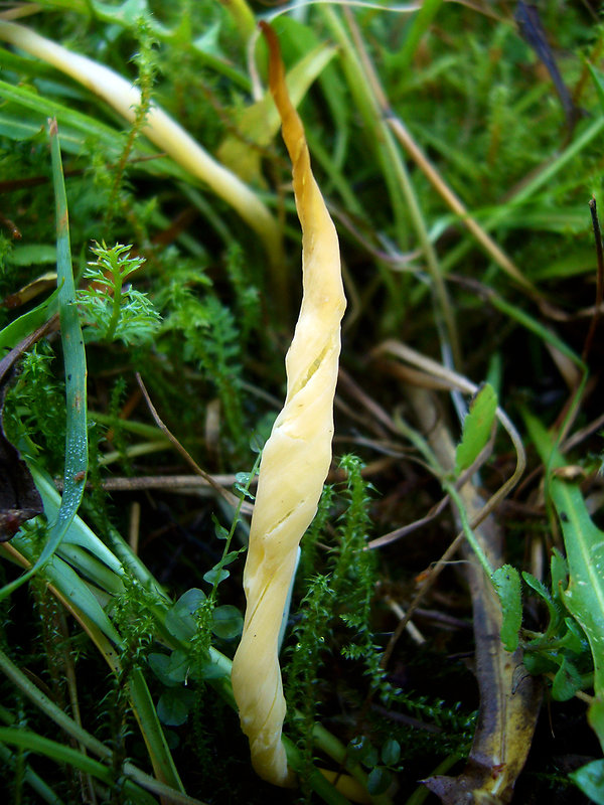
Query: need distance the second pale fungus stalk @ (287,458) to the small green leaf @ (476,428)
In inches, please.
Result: 1.4
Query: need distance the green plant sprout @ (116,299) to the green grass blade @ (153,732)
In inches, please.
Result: 1.9
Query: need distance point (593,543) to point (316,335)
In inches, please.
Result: 1.8
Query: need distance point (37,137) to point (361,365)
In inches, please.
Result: 2.4
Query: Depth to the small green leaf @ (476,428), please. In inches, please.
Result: 4.2
